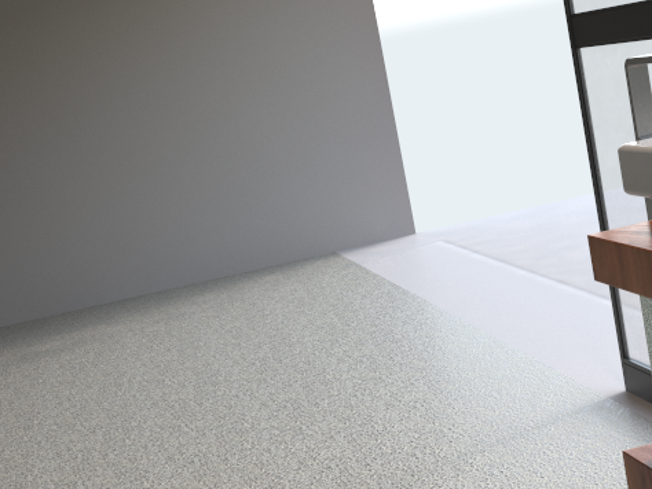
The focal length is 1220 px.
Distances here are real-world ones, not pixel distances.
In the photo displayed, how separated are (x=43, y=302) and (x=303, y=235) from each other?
152 cm

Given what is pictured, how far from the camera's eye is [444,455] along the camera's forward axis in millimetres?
3286

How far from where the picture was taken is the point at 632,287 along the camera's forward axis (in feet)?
6.63

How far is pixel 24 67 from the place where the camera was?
660 centimetres

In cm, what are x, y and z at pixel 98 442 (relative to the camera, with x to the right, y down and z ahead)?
(-76, 66, 404)

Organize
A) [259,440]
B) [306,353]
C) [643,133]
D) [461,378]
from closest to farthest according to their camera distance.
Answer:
[643,133]
[259,440]
[461,378]
[306,353]

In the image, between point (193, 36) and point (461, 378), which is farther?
point (193, 36)

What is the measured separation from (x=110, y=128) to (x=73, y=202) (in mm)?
461

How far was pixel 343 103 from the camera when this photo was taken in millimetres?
6984

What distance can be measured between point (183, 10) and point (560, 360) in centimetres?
359

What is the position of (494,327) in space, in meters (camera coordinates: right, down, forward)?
(0.63, 0.31, 4.57)

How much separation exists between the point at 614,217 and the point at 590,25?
6.66 meters

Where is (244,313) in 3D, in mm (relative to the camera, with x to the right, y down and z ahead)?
(-388, 329, 5755)

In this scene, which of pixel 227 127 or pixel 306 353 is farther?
pixel 227 127

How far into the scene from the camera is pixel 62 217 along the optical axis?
6.73 metres

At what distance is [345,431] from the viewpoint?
12.0 ft

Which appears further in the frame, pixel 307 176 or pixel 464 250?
pixel 307 176

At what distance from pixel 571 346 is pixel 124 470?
1.54 meters

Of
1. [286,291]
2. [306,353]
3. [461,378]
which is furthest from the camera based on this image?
[286,291]

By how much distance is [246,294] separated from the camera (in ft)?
20.5

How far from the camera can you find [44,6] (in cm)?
658

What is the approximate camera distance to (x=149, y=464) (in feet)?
12.1

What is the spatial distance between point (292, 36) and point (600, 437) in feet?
13.6
